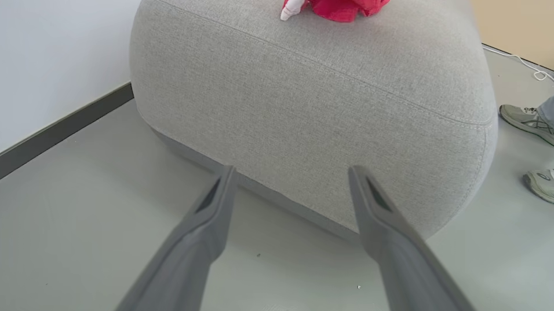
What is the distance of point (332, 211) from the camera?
414 millimetres

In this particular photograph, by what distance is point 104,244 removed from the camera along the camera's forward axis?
1.554 feet

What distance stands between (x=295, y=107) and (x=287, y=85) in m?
0.03

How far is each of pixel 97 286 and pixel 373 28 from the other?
1.737ft

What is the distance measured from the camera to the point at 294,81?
33.2cm

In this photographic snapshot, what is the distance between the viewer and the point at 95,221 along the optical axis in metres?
0.50

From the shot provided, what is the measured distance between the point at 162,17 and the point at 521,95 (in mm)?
1471

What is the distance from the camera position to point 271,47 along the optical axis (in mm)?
334

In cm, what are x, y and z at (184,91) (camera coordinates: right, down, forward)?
(-13.2, -9.2, 40.9)

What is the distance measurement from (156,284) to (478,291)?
0.64 metres

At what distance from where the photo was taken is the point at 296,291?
1.518 ft

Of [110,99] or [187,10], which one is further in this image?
[110,99]

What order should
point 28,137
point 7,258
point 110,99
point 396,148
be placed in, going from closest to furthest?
point 396,148
point 7,258
point 28,137
point 110,99

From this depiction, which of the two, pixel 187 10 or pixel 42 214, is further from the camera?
pixel 42 214

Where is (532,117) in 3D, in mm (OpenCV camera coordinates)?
(898, -130, 898)

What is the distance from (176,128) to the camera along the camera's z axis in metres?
0.47

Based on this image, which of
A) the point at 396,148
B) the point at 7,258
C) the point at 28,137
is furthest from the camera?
the point at 28,137

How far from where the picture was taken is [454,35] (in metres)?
0.40

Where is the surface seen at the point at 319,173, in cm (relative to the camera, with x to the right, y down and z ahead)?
(5.7, 2.5, 37.7)

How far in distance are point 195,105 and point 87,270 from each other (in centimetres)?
29.6

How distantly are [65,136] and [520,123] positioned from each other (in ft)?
4.41

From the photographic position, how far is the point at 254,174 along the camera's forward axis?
1.460 feet

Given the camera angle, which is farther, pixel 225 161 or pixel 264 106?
pixel 225 161
